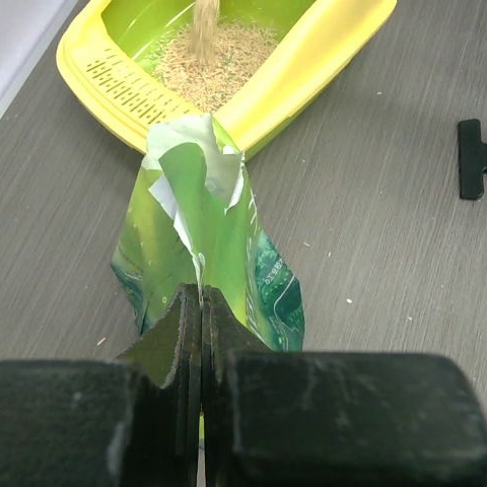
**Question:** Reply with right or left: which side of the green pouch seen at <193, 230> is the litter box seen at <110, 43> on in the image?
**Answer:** left

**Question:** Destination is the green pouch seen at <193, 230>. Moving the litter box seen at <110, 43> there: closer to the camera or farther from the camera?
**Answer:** closer

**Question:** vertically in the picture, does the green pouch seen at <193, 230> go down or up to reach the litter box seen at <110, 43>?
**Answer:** up

